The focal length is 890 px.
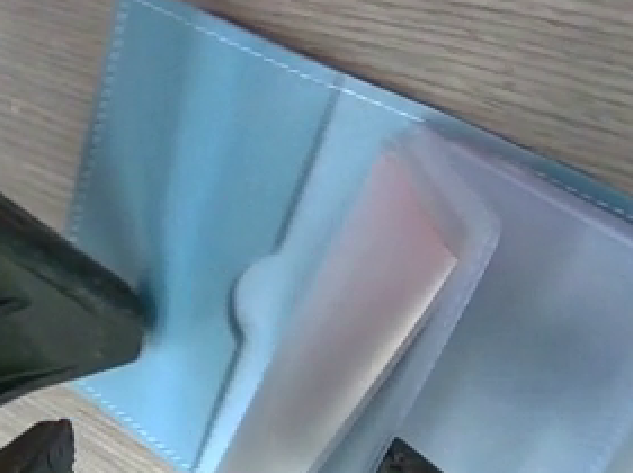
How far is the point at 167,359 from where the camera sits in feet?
0.701

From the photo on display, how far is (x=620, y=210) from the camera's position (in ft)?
0.531

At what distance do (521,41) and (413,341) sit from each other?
7.3 centimetres

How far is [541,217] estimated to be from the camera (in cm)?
16.6

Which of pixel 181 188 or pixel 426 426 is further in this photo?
pixel 181 188

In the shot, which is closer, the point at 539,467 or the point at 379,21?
the point at 539,467

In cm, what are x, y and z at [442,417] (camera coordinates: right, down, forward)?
(2.4, 3.5, 17.2)

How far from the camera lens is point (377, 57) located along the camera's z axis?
0.187m

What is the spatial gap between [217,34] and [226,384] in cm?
8.0

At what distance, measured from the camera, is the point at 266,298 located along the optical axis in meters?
0.197

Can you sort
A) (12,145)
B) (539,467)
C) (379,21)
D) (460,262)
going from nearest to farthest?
(460,262)
(539,467)
(379,21)
(12,145)

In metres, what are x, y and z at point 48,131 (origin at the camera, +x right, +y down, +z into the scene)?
(-0.072, -0.028, 0.235)

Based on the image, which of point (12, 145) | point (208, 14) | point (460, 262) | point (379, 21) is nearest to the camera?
point (460, 262)

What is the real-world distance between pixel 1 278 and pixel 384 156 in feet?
0.260

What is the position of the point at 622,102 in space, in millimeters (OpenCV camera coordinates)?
(53, -23, 163)

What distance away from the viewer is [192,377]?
21.0 centimetres

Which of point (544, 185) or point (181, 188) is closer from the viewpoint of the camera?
point (544, 185)

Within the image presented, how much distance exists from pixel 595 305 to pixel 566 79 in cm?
4.1

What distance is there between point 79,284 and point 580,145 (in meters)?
0.102

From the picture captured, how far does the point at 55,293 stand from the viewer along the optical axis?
180 mm

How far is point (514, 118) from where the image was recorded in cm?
17.3

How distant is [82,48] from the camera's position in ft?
0.746

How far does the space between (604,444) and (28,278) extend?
0.374 feet
